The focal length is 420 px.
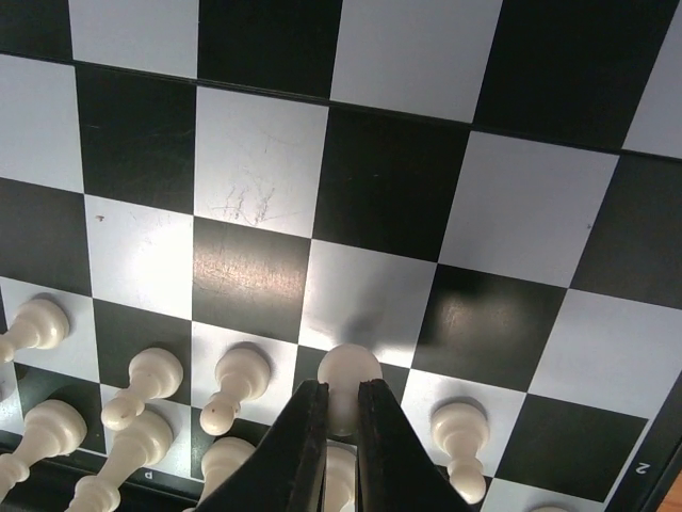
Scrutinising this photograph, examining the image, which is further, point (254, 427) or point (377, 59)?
point (254, 427)

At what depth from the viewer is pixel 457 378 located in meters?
0.11

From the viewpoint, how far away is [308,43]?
89mm

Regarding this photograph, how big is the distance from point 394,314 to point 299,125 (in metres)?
0.05

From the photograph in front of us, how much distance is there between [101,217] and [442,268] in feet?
0.30

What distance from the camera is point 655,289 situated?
0.10 m

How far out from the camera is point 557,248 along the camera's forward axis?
0.314 feet

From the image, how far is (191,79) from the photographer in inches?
3.77

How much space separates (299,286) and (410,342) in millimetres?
33

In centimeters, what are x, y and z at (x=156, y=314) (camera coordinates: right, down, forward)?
(-5.4, 1.7, 12.0)

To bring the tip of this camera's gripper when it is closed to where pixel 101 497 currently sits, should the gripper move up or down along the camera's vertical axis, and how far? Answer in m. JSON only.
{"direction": "down", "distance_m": 0.032}

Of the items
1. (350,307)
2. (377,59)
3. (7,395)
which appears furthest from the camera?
(7,395)

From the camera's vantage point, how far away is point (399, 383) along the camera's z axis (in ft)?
0.38

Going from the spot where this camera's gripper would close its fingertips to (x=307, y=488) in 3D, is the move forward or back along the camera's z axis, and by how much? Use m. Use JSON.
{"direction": "back", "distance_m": 0.035}

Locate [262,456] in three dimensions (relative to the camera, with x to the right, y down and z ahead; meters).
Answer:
(-0.012, 0.029, 0.060)

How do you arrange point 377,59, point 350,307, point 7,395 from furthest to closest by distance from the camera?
point 7,395, point 350,307, point 377,59

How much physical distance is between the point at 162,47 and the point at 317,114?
0.127ft

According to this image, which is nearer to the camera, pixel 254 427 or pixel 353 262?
pixel 353 262

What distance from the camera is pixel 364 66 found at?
3.50 inches

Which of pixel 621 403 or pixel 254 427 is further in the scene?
pixel 254 427

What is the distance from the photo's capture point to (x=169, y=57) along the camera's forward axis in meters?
0.10

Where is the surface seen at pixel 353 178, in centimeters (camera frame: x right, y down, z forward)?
(0.3, -1.8, 9.8)

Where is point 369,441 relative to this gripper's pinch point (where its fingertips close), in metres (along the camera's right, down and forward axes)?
(0.003, -0.004, -0.028)

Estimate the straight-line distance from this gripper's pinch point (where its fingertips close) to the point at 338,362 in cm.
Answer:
1.0

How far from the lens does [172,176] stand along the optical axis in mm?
105

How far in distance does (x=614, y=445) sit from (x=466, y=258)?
0.07m

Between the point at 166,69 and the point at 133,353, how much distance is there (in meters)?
0.08
